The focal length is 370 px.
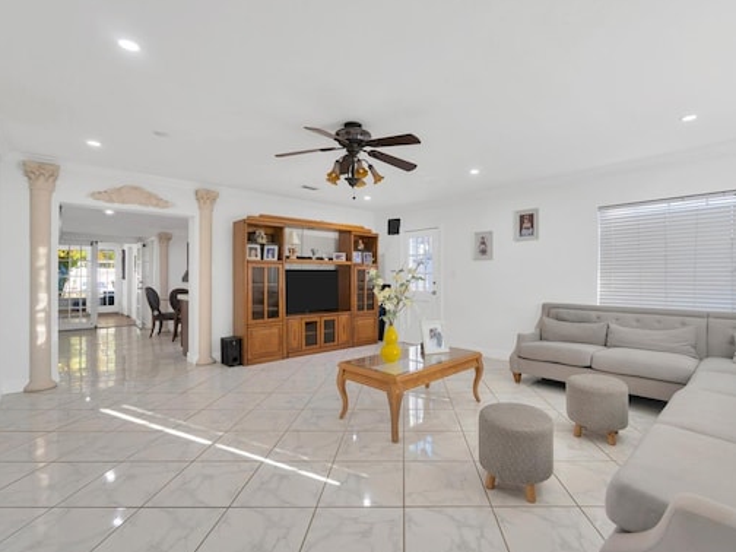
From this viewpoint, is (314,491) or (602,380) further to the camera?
(602,380)

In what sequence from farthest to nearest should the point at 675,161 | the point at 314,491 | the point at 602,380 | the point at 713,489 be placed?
the point at 675,161, the point at 602,380, the point at 314,491, the point at 713,489

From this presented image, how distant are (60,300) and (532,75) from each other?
1079cm

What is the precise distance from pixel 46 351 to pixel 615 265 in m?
6.41

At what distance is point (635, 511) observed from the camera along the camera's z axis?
1.20 m

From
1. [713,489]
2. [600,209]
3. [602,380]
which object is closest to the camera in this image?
[713,489]

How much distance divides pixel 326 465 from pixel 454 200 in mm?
4417

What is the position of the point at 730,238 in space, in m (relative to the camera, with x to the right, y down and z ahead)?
(3.61, -0.37, 3.26)

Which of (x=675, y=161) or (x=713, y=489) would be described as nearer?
(x=713, y=489)

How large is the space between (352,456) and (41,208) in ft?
13.8

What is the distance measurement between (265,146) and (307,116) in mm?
923

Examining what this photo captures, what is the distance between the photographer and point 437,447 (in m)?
2.56

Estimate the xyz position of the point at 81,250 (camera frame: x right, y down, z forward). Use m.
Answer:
(-6.69, -0.60, 9.43)

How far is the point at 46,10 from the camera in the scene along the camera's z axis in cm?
193

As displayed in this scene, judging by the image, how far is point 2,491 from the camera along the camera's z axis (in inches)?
90.4

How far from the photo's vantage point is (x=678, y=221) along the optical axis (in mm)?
3596

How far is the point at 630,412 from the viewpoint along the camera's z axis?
3.08 metres

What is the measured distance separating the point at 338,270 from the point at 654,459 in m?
5.39

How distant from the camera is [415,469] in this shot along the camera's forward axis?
229 centimetres

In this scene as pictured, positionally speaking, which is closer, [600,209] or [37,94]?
[37,94]

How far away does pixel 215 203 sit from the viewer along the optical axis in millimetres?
5416

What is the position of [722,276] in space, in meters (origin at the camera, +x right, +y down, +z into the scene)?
(3.56, 0.01, 3.30)

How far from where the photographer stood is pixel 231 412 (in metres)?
3.42
